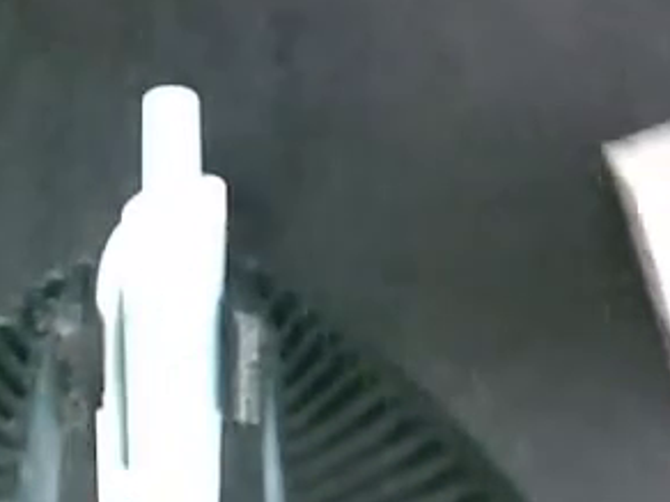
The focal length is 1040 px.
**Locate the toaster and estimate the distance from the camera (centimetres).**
Can't see any toaster.

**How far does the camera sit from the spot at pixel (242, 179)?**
13.3 centimeters.

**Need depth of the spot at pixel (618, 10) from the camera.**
12.6 centimeters.

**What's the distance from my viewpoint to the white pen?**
12.5 centimeters.

